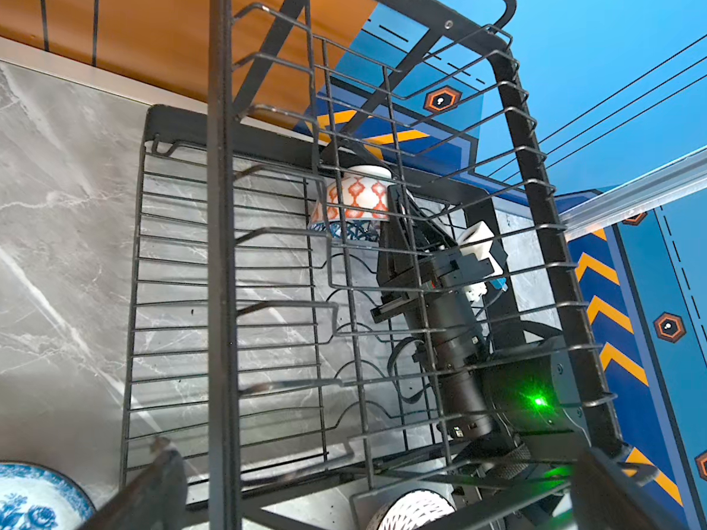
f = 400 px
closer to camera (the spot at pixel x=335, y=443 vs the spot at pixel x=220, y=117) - The spot at pixel x=220, y=117.
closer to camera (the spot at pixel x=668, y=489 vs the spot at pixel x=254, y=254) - The spot at pixel x=254, y=254.
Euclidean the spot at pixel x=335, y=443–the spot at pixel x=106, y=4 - 0.41 metres.
